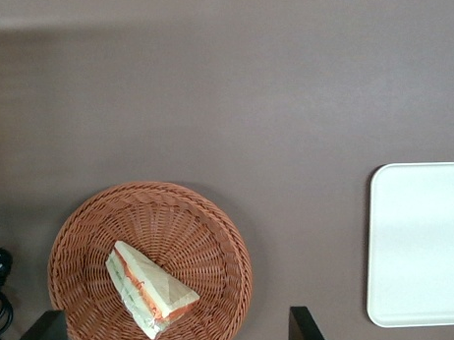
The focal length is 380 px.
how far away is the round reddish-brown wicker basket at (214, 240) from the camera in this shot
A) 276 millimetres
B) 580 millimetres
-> B) 580 millimetres
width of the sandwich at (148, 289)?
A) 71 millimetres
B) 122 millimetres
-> A) 71 millimetres
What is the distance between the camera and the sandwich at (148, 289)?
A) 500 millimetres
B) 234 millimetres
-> A) 500 millimetres
